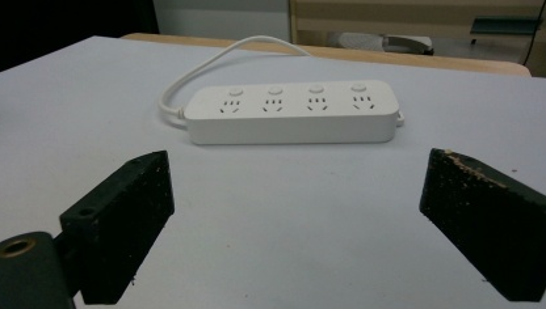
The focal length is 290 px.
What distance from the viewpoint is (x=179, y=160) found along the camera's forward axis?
273 millimetres

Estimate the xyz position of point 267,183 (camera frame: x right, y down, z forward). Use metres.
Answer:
(-0.005, 0.025, 0.238)

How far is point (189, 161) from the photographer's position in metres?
0.27

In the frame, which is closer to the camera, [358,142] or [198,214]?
[198,214]

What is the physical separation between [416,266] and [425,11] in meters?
1.43

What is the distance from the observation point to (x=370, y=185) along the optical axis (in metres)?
0.23

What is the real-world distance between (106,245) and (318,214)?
0.530 feet

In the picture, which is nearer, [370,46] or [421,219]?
[421,219]

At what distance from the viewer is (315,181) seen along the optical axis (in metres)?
0.23

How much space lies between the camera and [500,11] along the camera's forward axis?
3.783 feet

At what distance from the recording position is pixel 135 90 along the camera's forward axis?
0.41 m

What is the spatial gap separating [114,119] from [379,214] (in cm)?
31.9

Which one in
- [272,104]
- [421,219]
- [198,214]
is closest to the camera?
[421,219]

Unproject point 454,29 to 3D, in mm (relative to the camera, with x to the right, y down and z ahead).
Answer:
(805, -555, 1254)

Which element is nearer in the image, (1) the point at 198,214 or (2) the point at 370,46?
(1) the point at 198,214

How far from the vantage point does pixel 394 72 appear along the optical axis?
376 millimetres

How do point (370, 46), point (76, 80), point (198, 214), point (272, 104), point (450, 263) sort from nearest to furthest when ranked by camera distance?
point (450, 263)
point (198, 214)
point (272, 104)
point (76, 80)
point (370, 46)

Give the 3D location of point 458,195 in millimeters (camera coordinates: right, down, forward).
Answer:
(53, 12, 82)

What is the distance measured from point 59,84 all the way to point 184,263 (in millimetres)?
441

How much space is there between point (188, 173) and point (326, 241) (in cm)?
13.6

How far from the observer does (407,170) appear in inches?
9.28

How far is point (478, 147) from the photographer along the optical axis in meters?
0.25

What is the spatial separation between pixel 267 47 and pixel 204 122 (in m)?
0.34
